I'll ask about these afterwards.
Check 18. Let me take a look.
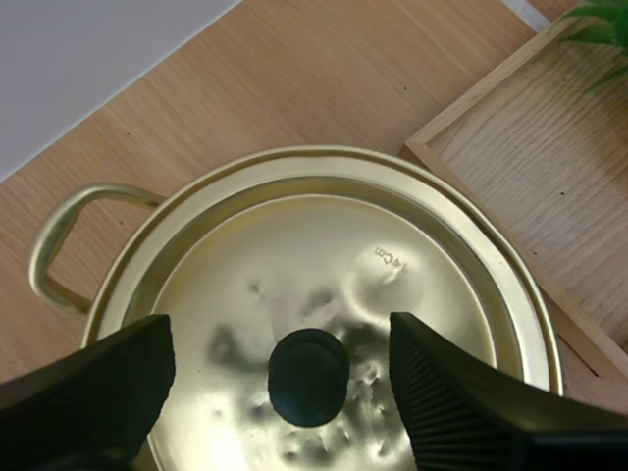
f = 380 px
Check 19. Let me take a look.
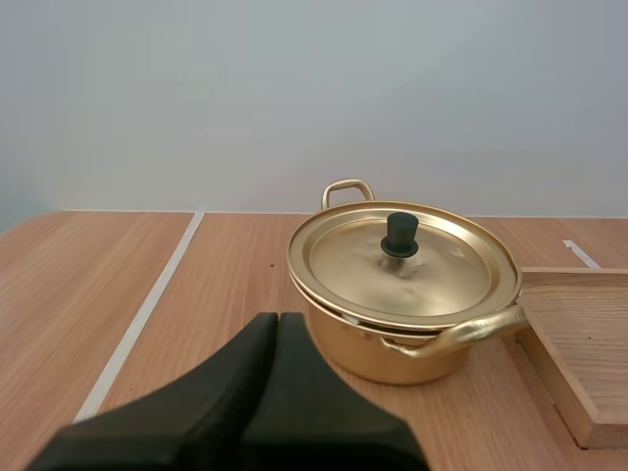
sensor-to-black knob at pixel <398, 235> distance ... 27 cm
